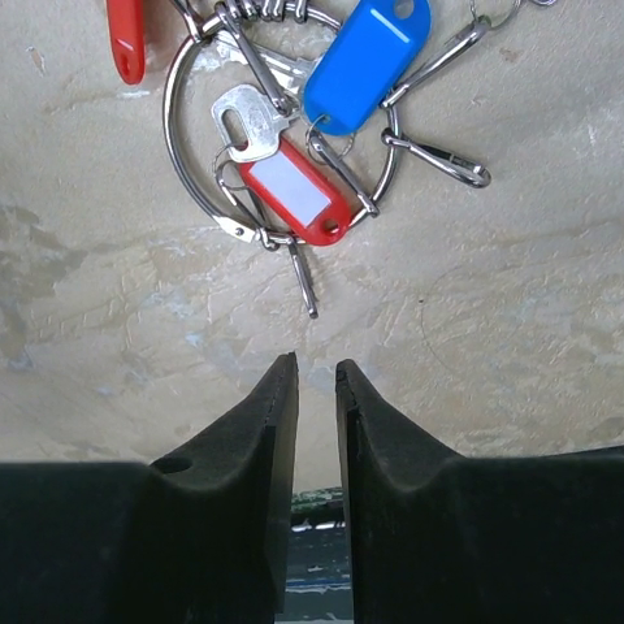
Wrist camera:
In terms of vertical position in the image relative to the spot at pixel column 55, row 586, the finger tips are further up.
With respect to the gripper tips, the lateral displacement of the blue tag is 2 cm right.
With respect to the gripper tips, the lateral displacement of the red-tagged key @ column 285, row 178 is 1 cm left.
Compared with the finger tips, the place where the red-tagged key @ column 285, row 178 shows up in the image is higher.
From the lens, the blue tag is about 15 cm away.
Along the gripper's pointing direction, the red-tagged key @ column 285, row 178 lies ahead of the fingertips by 7 cm.
